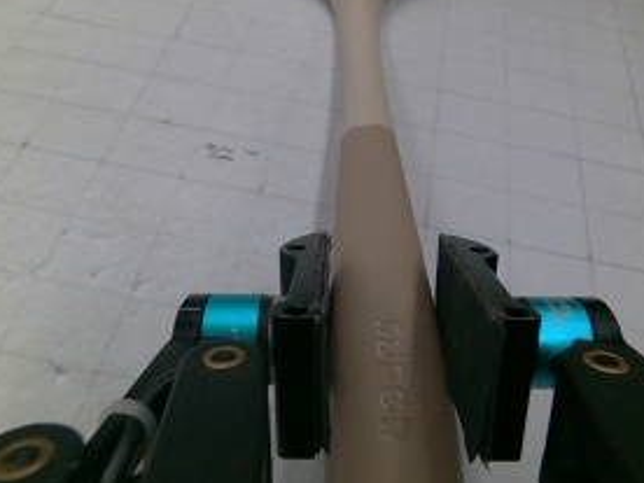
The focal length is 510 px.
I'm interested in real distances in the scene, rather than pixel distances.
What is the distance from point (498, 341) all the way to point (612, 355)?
1.6 cm

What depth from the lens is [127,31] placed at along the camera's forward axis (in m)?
0.181

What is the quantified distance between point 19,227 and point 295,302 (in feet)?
0.327

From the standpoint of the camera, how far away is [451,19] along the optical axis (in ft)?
0.655

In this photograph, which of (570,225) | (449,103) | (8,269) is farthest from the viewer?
(449,103)

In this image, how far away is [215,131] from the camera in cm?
15.8

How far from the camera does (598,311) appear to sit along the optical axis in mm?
75

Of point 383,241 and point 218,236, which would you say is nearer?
point 383,241

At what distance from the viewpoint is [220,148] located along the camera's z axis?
0.155m

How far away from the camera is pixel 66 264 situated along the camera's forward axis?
13.0 centimetres

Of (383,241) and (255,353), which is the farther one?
(383,241)

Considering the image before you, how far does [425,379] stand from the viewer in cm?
8.1

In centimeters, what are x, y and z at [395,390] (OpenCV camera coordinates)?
(1.1, 2.3, 7.8)

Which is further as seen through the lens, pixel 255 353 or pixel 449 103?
pixel 449 103

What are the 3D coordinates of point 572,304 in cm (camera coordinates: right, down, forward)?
(3.8, 1.0, 7.6)

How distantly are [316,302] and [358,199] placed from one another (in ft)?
0.130

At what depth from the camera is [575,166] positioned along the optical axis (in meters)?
0.162

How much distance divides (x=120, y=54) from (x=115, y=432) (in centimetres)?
15.0

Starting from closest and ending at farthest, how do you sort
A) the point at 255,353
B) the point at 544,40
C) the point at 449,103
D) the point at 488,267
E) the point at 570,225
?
the point at 255,353
the point at 488,267
the point at 570,225
the point at 449,103
the point at 544,40

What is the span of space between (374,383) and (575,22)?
0.194 metres

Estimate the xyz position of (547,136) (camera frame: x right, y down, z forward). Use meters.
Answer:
(0.076, -0.035, 0.169)

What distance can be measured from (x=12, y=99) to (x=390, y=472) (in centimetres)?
15.8

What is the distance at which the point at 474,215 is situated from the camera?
0.148 m
